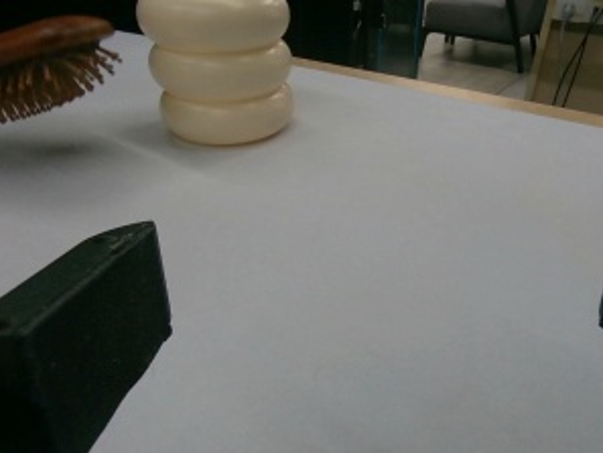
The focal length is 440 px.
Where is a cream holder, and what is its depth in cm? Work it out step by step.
Position in the image: (220, 53)
Opposite edges: (151, 72), (289, 72)
Size in the image = 289 - 151 = 138 px
Real size: about 9.7 cm
Distance = focal length * real size / size in the image = 440 * 9.7 / 138 = 30.9 cm
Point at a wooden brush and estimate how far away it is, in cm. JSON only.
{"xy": [7, 76], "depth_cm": 25.9}
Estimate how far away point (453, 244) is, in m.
0.232
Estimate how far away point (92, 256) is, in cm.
7.2
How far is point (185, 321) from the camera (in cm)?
18.5
